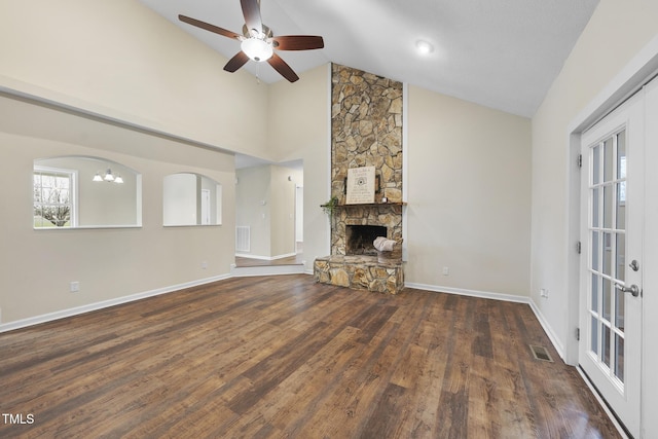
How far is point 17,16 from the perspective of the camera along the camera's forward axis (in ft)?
9.35

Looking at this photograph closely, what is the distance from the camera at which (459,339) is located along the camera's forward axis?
8.71 ft

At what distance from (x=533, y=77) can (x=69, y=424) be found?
15.4ft

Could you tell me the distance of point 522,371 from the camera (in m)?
2.10

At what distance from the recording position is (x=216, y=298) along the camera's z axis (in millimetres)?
3984

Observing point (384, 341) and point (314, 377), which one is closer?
point (314, 377)

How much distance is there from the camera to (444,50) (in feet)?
9.68

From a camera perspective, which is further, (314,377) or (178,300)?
(178,300)

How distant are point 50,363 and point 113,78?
3555 millimetres

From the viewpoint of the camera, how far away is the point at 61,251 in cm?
322

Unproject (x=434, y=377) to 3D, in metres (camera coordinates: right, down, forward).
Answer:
(0.82, 1.23, 2.02)

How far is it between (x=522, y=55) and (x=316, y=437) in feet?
11.4

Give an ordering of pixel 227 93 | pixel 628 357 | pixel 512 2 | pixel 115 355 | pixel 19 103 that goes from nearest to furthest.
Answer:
pixel 628 357
pixel 512 2
pixel 115 355
pixel 19 103
pixel 227 93

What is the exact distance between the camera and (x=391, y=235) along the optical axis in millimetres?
4801

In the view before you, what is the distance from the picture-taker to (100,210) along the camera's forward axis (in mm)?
6434

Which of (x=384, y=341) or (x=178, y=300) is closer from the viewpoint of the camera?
(x=384, y=341)

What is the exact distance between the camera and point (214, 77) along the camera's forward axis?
16.4ft

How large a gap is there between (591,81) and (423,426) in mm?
2515

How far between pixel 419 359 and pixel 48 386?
2.88 metres

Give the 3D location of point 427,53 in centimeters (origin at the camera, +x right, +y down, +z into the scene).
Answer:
(120, -203, 319)

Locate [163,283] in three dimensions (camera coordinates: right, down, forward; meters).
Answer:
(-2.71, 1.05, 4.27)

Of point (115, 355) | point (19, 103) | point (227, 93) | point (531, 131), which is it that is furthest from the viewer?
point (227, 93)

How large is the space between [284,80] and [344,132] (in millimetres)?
2078
